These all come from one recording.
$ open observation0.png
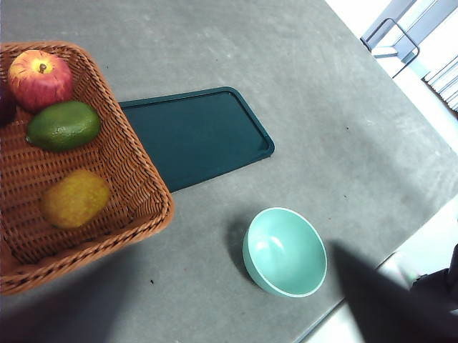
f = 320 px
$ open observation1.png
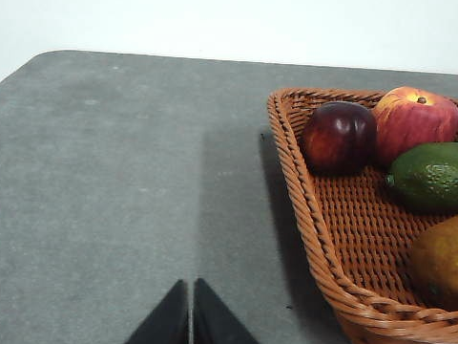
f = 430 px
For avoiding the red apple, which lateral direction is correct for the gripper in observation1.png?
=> Left.
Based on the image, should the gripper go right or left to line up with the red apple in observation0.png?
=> Left.
